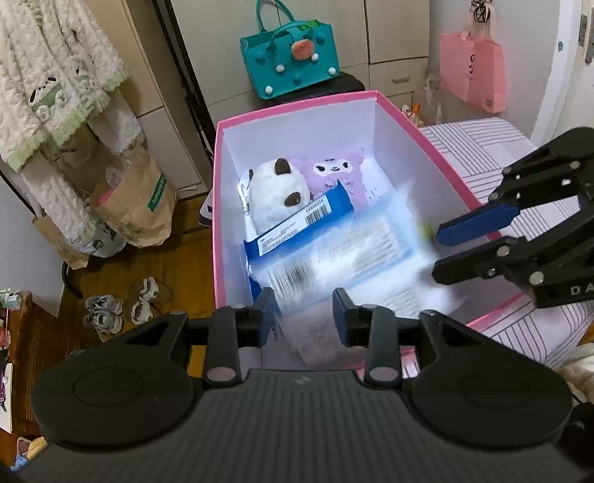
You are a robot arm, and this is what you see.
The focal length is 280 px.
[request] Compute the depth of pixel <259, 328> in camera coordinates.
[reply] The camera is 10.4 cm from pixel <259, 328>.
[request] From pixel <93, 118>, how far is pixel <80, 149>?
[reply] 25.2 cm
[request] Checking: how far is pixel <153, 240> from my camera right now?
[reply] 101.2 cm.
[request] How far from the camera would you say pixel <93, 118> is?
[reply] About 76.5 cm.
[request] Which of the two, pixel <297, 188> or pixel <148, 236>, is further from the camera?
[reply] The more distant is pixel <148, 236>.
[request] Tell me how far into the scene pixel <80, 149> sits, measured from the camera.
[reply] Pixel <80, 149> sits about 90.9 cm away.
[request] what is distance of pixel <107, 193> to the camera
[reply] About 87.6 cm.
